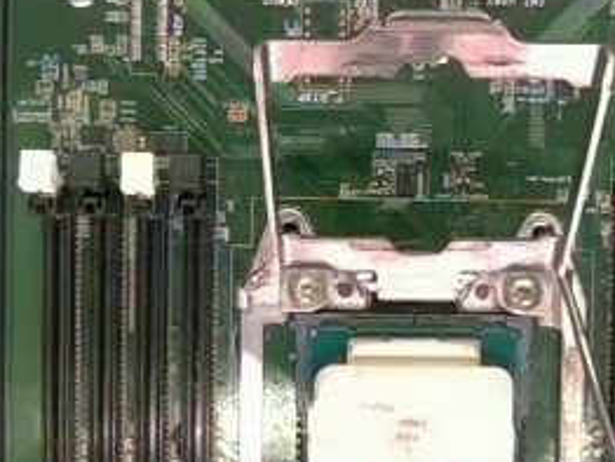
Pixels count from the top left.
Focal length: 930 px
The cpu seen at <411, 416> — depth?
About 203 mm.
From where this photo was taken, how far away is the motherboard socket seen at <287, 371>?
About 210 mm.
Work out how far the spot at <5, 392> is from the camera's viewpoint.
About 215 mm.
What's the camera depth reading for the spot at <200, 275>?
About 210 mm.
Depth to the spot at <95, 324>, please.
About 211 mm.
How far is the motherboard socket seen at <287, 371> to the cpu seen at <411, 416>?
About 29 mm.
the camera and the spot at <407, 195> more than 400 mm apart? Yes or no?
No.
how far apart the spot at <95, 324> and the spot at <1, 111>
About 52 mm.
